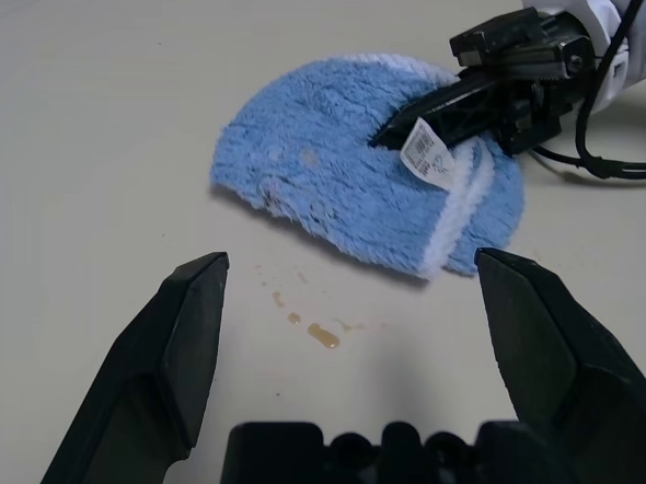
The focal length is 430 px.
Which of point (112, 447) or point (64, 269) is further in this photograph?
point (64, 269)

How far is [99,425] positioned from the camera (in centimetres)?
6.8

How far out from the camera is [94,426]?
68 millimetres

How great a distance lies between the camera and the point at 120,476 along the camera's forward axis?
7.0 cm

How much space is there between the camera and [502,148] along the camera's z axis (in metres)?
0.248

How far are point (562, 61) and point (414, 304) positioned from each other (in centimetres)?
13.3

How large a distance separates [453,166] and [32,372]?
21.6 cm

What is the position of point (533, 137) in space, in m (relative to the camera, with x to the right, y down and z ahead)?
(0.119, -0.059, 0.244)

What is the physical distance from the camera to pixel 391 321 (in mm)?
195

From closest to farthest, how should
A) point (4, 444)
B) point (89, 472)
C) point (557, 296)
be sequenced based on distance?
1. point (89, 472)
2. point (557, 296)
3. point (4, 444)

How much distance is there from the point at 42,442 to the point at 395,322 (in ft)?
0.477

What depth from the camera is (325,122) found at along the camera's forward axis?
0.242 meters

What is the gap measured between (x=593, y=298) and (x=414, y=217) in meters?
0.095

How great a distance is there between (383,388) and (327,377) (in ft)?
0.075

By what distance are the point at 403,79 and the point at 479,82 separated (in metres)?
0.040

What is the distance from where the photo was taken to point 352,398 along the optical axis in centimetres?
17.0

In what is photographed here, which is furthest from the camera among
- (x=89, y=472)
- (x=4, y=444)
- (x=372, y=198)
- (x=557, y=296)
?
(x=372, y=198)

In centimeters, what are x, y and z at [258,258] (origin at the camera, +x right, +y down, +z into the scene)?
(-3.2, 0.8, 21.6)

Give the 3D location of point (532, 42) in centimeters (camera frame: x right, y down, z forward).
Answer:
(10.5, -10.1, 21.8)

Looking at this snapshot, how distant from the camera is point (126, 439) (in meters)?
0.073

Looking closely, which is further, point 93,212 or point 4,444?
point 93,212

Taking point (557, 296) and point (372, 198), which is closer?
point (557, 296)

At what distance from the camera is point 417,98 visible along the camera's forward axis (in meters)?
0.240
